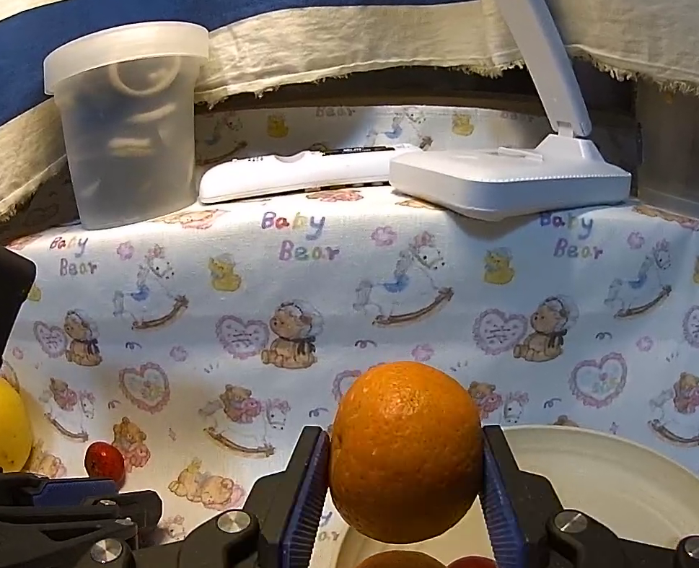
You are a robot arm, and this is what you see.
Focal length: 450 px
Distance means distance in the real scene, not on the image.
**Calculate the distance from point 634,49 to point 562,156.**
78 millimetres

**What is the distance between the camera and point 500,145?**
294 millimetres

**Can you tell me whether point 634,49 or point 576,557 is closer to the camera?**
Point 576,557

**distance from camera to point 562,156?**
225 millimetres

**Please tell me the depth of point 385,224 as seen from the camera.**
204 millimetres

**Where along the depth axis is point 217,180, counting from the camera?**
245 millimetres

